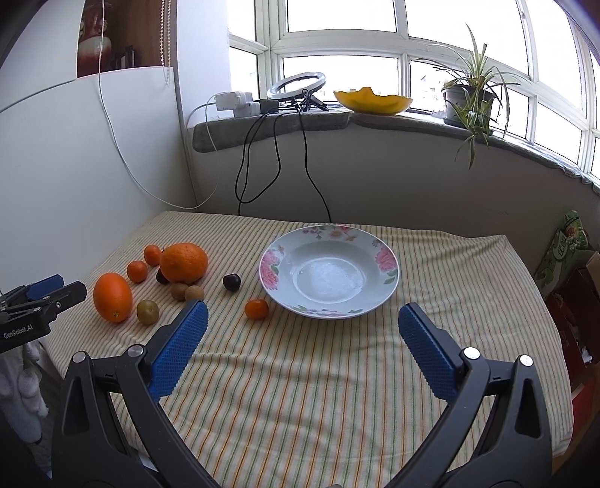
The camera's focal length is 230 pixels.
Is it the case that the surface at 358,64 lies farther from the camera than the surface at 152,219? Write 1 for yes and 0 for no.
1
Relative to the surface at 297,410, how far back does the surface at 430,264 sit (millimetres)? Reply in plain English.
With the surface at 297,410 set to zero depth, the surface at 430,264 sits at 154 mm.
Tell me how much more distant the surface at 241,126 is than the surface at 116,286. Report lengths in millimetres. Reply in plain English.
The depth gap between the surface at 116,286 and the farther surface at 241,126 is 282 mm.
